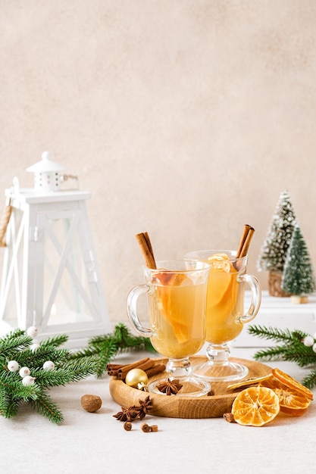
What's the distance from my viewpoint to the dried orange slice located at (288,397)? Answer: I'd say 43.0 in.
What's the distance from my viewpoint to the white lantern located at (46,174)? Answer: I'd say 53.6 in.
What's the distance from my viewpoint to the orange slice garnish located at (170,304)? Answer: I'd say 43.4 in.
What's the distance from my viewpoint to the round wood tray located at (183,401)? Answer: I'd say 42.6 in.
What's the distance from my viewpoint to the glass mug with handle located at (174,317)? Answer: I'd say 43.5 in.
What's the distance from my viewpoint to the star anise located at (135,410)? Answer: I'd say 42.5 in.
